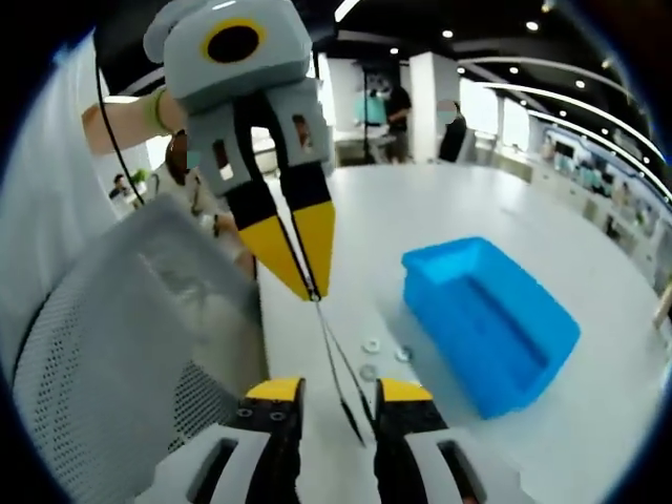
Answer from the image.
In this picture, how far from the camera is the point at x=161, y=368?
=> about 0.127 m
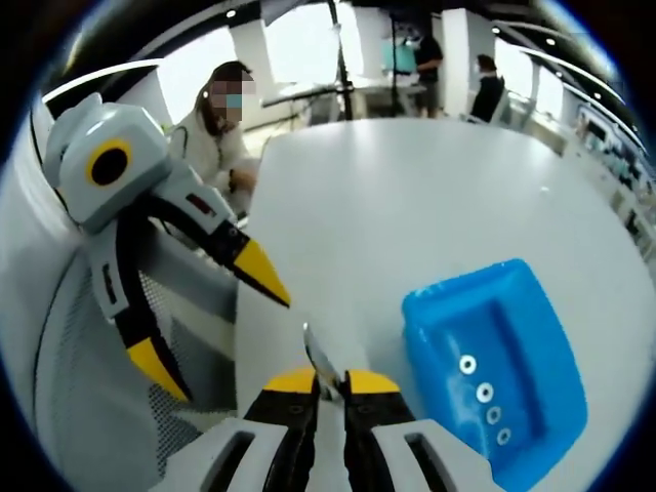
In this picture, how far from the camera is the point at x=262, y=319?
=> about 0.195 m
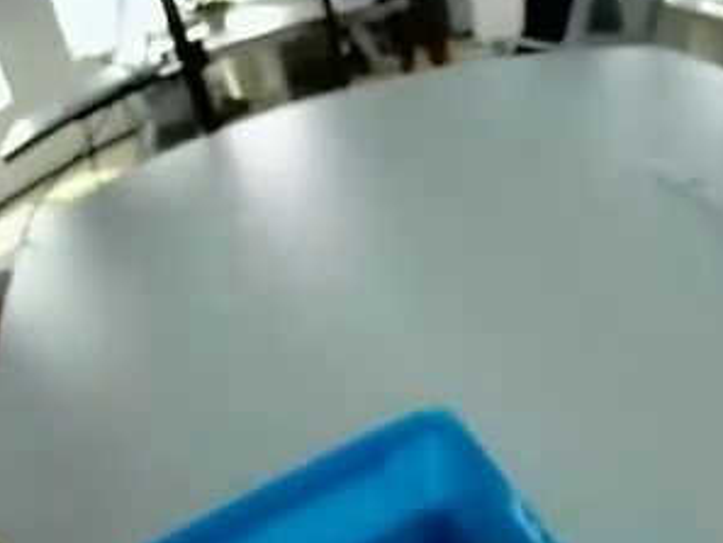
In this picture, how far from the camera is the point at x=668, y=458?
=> about 0.193 m
